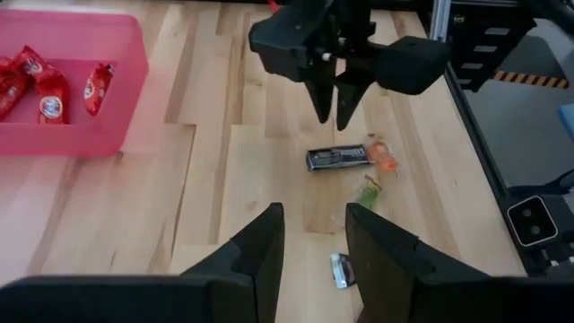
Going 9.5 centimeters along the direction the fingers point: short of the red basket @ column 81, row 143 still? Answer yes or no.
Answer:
Yes.
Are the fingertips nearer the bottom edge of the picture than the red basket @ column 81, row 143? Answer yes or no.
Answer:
Yes.
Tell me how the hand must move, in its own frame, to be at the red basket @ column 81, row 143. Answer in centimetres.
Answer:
Left: 23.5 centimeters, down: 2.9 centimeters and forward: 20.1 centimeters.
